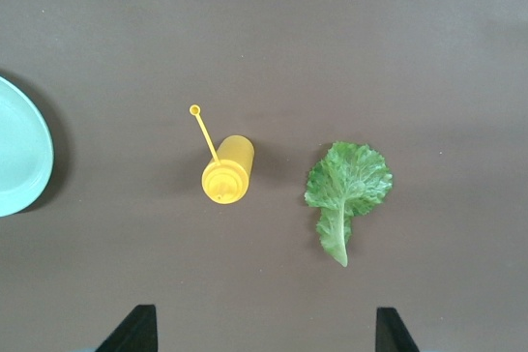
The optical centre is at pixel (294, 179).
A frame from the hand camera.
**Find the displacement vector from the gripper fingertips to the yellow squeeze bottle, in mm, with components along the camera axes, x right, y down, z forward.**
(-55, -65, 202)

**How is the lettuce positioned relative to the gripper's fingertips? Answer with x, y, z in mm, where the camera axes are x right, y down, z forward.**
(89, -58, 349)

